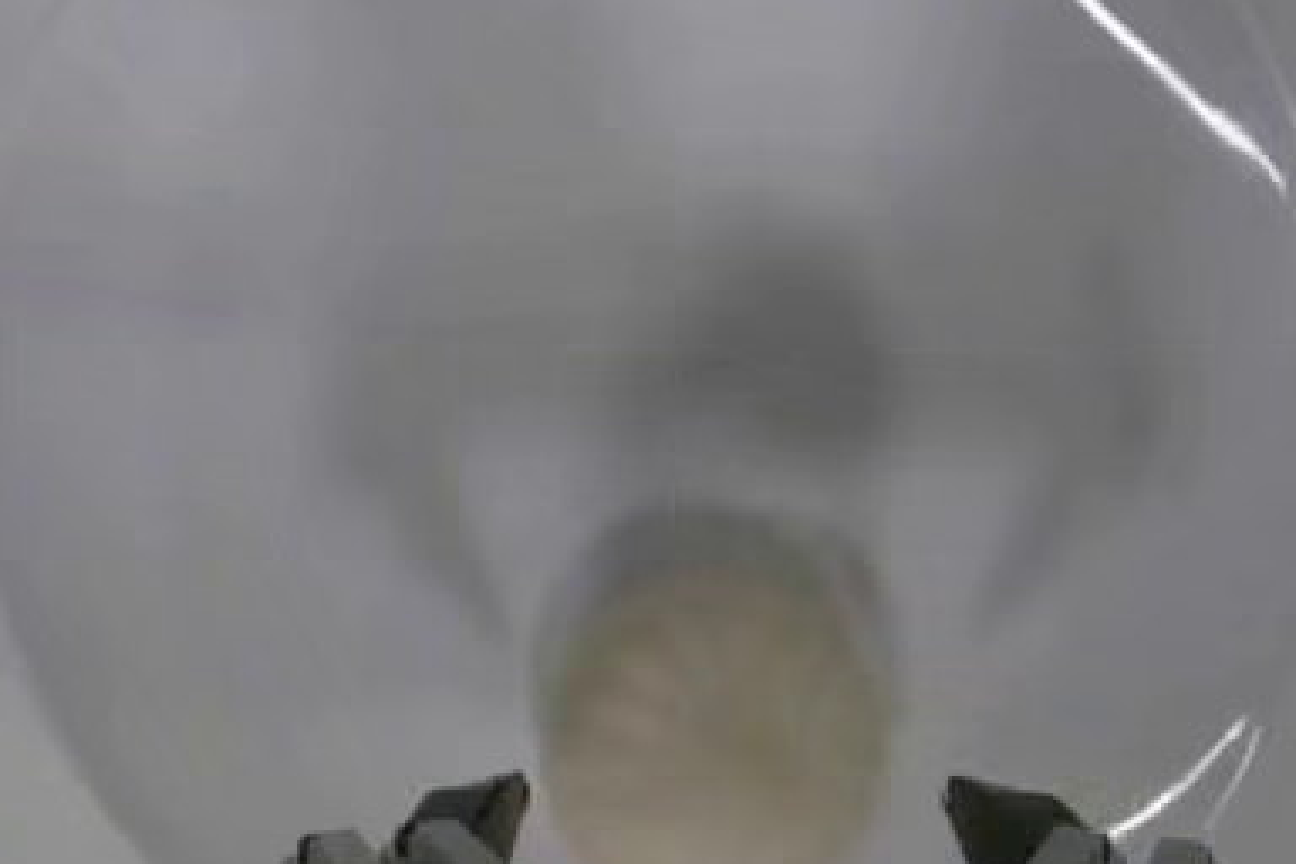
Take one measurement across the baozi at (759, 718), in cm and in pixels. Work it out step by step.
True size ≈ 8.5 cm
Opposite edges: (551, 718), (889, 718)
Size in pixels = 889 - 551 = 338 px
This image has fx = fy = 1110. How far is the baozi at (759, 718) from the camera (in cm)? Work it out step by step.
Distance = focal length * true size / size in pixels = 1110 * 8.5 / 338 = 27.9 cm
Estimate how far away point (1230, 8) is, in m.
0.28
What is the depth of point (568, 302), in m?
0.27
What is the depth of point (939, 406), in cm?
27.8
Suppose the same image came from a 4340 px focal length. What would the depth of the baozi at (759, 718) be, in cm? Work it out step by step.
Distance = focal length * true size / size in pixels = 4340 * 8.5 / 338 = 109.1 cm
